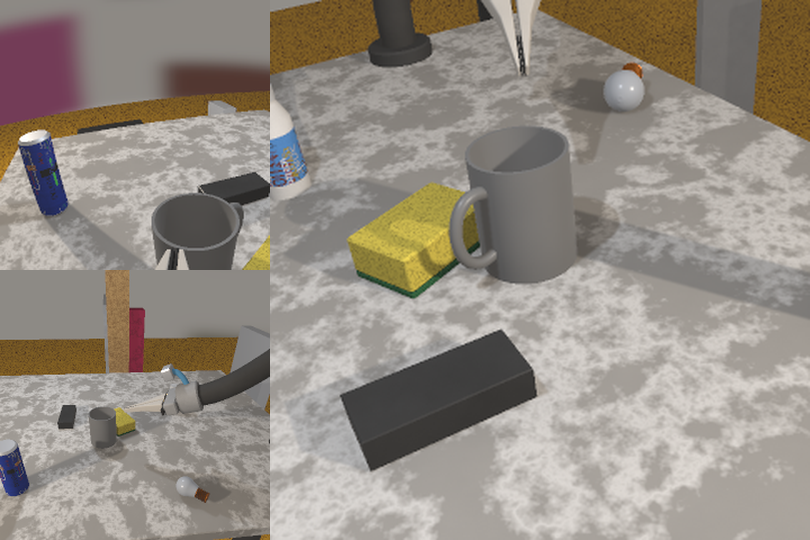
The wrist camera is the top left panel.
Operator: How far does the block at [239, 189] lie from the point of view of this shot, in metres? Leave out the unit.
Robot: 0.355
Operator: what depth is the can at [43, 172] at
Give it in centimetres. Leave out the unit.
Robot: 35.6
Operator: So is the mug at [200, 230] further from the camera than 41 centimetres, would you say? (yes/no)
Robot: No
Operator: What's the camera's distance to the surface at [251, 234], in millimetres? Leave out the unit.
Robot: 293
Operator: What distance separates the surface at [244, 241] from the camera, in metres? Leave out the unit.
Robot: 0.284
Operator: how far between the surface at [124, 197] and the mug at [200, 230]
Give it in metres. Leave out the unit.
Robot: 0.186
